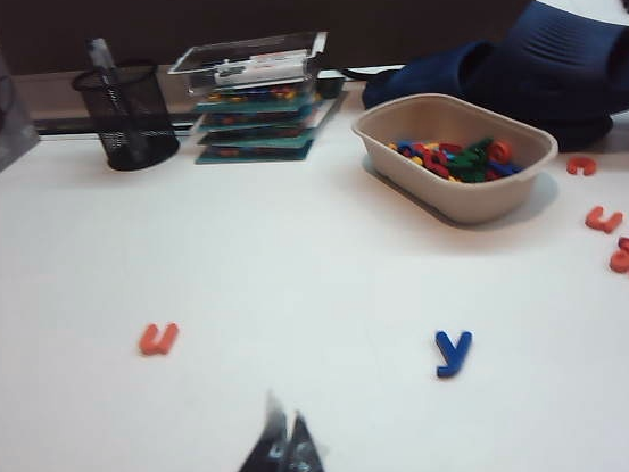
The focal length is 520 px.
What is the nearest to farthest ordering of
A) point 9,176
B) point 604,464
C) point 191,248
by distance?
point 604,464, point 191,248, point 9,176

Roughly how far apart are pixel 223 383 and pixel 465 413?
0.146m

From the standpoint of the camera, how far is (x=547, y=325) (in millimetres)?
324

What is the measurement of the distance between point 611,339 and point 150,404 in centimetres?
28.2

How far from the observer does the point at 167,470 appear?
0.934 ft

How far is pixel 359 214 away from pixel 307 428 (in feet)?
0.697

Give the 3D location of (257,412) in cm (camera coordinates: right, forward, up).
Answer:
(-3.3, 30.5, -10.3)

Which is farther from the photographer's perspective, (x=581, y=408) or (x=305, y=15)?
(x=305, y=15)

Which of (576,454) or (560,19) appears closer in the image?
(576,454)

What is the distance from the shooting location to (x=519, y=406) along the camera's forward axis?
11.09 inches

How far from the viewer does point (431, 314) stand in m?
0.347

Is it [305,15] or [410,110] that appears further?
[305,15]

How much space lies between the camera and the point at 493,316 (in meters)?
0.336

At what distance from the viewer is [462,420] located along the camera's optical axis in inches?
11.03

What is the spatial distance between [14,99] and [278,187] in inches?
15.39

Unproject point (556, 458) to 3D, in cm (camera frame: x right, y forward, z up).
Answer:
(12.0, 25.5, -11.1)

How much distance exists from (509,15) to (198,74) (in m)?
0.381

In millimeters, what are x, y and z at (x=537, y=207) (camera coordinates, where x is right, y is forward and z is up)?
(186, 424, 24)

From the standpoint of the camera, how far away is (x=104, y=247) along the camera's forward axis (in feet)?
1.560

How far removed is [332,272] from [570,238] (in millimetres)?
183

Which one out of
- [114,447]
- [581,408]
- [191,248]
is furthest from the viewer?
[191,248]

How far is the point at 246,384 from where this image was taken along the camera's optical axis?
1.061ft

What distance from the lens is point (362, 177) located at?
0.508 metres
